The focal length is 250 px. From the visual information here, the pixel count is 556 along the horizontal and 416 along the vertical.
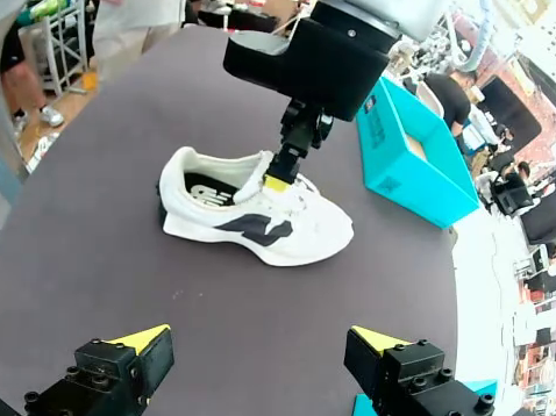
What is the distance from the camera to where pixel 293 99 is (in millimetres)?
172

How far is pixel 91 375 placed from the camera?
0.153ft

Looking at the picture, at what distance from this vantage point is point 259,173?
26.6 centimetres

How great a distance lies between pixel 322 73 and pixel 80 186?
1.244 feet

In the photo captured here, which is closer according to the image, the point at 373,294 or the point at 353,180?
the point at 373,294

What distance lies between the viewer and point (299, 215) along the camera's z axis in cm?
31.7

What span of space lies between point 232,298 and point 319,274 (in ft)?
0.470

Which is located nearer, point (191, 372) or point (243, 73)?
point (243, 73)

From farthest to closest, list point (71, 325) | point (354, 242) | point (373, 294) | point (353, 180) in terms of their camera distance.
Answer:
point (353, 180) > point (354, 242) > point (373, 294) > point (71, 325)

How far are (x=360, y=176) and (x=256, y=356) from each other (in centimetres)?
42.4

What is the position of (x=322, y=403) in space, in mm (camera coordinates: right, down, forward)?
(72, 280, 268)

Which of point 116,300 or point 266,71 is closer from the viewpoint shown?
point 266,71

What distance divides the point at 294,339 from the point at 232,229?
177 millimetres

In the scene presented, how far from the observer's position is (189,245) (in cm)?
32.2

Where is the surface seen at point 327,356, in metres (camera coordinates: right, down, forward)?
(0.077, 0.216, 0.309)

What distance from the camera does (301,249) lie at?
13.25 inches

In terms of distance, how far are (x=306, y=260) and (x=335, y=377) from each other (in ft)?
0.614

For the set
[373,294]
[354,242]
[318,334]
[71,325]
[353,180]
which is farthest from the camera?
[353,180]

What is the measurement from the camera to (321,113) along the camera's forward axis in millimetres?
173

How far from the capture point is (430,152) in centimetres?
70.4

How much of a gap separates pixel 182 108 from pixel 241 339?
44.3 cm

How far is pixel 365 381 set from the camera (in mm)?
78

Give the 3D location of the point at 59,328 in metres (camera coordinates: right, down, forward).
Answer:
(-0.285, 0.146, 0.194)
